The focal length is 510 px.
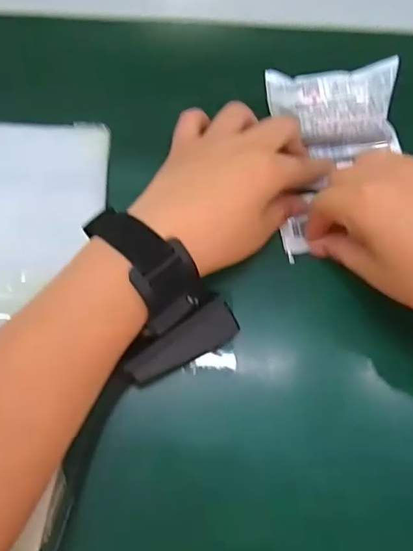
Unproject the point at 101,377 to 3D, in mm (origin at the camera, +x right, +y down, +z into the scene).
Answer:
(-58, 54, 288)

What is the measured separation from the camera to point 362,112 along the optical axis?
1.143 ft

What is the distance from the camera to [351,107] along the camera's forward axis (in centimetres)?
34.6

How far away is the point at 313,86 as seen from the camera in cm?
33.9

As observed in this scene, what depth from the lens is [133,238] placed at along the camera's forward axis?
270 millimetres

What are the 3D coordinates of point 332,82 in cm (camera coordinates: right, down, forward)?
(8.4, -13.2, 34.0)

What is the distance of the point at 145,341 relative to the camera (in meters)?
0.298

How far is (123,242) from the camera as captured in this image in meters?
0.269

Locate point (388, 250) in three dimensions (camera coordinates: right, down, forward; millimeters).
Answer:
(93, -15, 274)

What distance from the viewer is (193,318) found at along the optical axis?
308 millimetres

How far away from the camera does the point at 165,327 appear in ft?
0.975

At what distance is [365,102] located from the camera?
0.346 metres
